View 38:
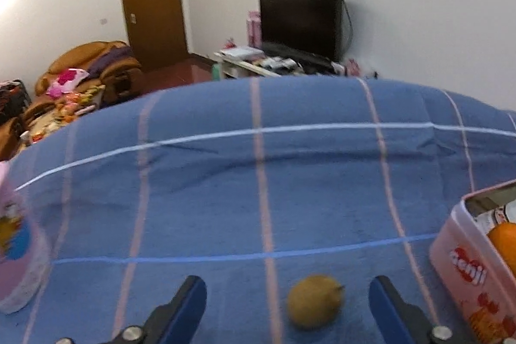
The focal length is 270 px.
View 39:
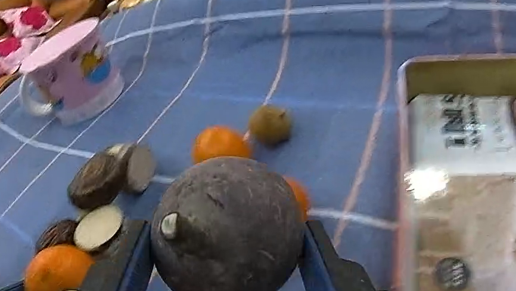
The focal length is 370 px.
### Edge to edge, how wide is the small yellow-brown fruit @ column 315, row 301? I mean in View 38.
2.8 centimeters, roughly.

